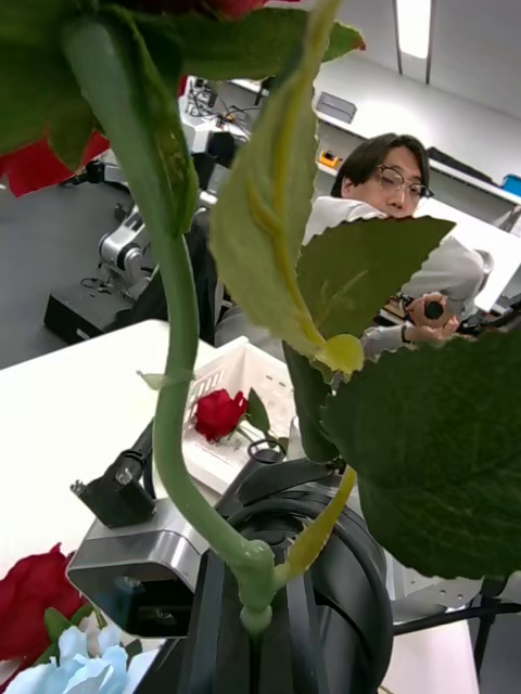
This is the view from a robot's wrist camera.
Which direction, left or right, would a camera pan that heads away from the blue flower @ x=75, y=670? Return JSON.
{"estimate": "right"}
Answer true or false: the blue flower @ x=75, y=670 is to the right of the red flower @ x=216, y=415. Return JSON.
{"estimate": "false"}
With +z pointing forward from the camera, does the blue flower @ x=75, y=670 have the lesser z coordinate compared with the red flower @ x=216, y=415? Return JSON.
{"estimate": "yes"}
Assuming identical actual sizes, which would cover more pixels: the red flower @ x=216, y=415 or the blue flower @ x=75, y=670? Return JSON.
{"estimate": "the blue flower"}
